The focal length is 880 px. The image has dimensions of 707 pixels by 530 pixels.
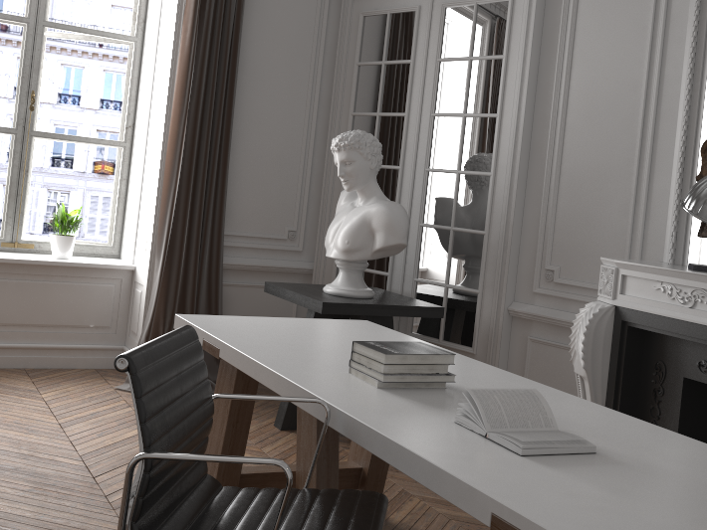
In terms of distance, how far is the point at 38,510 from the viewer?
337 cm

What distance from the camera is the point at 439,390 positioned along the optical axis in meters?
2.71

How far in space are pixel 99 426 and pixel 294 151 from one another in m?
2.27

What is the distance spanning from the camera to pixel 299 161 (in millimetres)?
5916

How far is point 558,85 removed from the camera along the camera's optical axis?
15.5 feet

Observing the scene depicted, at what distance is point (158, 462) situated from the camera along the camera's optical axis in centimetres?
191

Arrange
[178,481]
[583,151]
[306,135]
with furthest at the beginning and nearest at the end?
[306,135] → [583,151] → [178,481]

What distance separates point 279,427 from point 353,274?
0.91 metres

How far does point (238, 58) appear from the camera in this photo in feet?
18.2

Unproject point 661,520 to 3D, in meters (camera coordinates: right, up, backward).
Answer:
(0.59, -0.49, -1.76)

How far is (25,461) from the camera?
3.87 m

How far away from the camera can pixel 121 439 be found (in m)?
4.36

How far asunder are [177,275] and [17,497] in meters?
2.14

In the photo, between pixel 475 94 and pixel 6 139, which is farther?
pixel 6 139

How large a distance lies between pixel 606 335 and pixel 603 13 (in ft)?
5.62

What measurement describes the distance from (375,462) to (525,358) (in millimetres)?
1536

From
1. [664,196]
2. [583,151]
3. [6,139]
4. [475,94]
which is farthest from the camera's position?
[6,139]

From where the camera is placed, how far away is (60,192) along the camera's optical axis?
8.57 m

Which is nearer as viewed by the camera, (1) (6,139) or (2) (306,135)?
(2) (306,135)

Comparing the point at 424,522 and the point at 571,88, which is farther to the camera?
the point at 571,88

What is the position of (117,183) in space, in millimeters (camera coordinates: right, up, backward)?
(-1674, 576, -6152)

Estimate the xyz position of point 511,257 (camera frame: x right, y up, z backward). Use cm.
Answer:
(86, 5, -485)

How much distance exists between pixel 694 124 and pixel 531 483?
9.02ft
